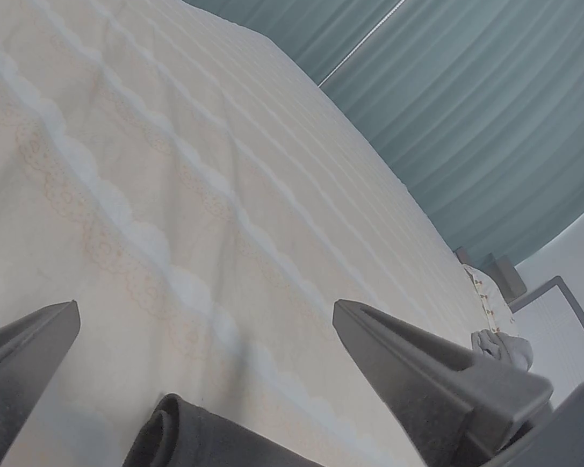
What's nearer the camera in this picture, the point at column 128, row 18 or the point at column 9, row 49?
=> The point at column 9, row 49
What's the camera depth reading for the point at column 423, row 25, in centimetres?
=> 115.5 centimeters
What's the distance from my viewpoint to the point at column 307, row 129, in centimetres?
=> 46.3 centimeters
